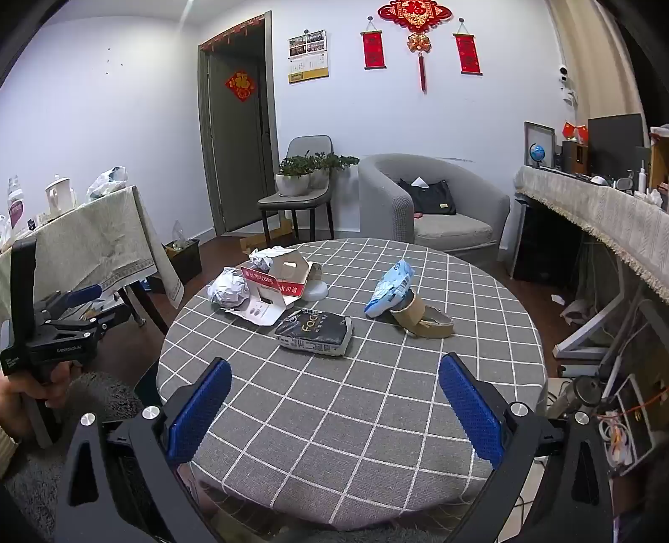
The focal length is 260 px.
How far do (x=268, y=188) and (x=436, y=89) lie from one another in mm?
2114

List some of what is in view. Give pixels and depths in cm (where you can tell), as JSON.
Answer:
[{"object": "black pack", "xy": [314, 333], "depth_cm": 25.0}, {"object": "grey armchair", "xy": [454, 228], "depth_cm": 107.8}, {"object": "light blue pack", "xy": [388, 289]}, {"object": "cloth-covered table", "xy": [94, 251]}, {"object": "torn red-and-white card package", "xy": [275, 293], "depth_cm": 30.4}, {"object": "round table", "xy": [377, 403], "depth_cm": 19.4}]

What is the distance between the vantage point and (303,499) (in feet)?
0.392

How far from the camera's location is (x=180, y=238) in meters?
1.572

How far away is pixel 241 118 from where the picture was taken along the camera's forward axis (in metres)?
2.257

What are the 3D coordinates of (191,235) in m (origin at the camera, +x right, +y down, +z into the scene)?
(-1.346, -0.346, 2.156)

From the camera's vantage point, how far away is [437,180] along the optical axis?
1405mm

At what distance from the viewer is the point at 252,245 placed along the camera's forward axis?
1.866 metres

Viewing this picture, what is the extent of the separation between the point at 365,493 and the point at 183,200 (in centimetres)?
246.2

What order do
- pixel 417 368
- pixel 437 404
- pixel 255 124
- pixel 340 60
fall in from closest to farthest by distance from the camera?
pixel 437 404, pixel 417 368, pixel 340 60, pixel 255 124

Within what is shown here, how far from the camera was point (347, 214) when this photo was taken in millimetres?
1875

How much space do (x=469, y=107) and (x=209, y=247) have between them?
2.348 meters

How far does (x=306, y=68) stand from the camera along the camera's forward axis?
145.0 cm

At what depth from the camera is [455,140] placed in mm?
1369

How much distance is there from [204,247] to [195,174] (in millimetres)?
714

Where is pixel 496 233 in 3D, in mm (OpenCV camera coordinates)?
(817, -200, 1112)

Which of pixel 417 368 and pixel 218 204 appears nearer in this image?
pixel 417 368

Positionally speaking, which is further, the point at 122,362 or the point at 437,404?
the point at 122,362
